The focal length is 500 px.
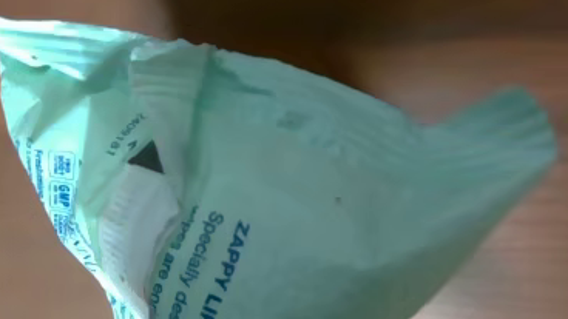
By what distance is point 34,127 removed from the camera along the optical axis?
10.0 centimetres

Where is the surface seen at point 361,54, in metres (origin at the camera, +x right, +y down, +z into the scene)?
(0.016, -0.023, 0.114)

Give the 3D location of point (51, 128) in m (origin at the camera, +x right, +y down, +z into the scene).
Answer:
(-0.047, -0.006, 0.097)

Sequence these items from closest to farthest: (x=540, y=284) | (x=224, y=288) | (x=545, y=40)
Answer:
(x=224, y=288) < (x=545, y=40) < (x=540, y=284)

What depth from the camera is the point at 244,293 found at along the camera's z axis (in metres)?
0.063

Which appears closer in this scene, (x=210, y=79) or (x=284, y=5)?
(x=210, y=79)

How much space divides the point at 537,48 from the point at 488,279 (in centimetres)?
6.0

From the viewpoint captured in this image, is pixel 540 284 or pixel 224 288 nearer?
pixel 224 288

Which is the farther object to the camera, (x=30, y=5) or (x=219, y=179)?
(x=30, y=5)

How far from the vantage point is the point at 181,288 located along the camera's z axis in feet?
0.211

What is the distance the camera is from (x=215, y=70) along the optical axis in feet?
0.266

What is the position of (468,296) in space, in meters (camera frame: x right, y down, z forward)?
(0.049, 0.037, 0.139)

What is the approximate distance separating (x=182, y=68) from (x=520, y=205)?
8.8 centimetres

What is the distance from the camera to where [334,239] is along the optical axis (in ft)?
0.220

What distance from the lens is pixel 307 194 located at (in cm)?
7.0

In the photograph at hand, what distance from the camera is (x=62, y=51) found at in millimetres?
98

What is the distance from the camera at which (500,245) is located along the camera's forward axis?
131 millimetres

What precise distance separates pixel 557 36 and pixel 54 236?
14.5cm

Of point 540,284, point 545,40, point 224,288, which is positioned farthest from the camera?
point 540,284

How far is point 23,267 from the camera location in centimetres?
16.4
